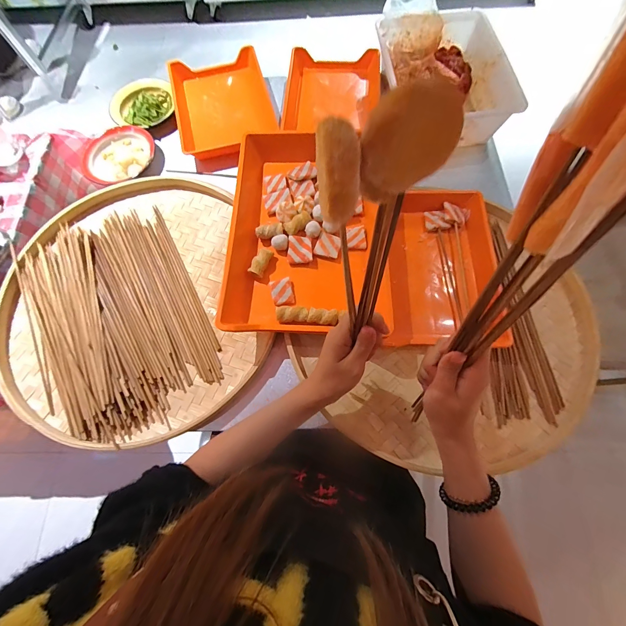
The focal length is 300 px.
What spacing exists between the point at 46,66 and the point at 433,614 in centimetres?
234.1

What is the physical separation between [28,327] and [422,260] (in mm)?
702

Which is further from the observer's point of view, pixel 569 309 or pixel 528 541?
pixel 528 541

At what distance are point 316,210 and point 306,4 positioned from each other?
1.90 m

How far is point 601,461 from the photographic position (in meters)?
0.95

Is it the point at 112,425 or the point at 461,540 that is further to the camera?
the point at 112,425

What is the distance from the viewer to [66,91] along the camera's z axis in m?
1.62

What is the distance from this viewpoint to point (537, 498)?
104.9 cm

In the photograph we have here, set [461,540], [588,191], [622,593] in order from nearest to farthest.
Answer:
[588,191] → [461,540] → [622,593]

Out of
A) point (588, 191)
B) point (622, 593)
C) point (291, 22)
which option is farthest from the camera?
point (291, 22)

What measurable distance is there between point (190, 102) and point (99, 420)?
74.0 centimetres

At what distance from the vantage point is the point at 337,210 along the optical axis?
0.496 feet

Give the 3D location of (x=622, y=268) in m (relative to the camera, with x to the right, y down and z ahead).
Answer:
(0.885, -0.129, 0.871)

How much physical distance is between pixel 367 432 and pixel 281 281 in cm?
27.2

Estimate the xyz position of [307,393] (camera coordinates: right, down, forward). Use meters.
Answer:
(-0.007, 0.100, 0.378)

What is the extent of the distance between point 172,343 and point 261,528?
35.4 centimetres

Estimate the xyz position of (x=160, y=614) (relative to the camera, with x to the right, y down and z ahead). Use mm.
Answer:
(-86, 171, 172)

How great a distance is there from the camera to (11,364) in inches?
20.18

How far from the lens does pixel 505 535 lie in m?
0.34

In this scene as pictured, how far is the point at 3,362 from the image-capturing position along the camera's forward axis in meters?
0.52

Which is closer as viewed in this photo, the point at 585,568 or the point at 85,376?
the point at 85,376

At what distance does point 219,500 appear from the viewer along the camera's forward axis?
264mm

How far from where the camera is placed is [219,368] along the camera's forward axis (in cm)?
50.0
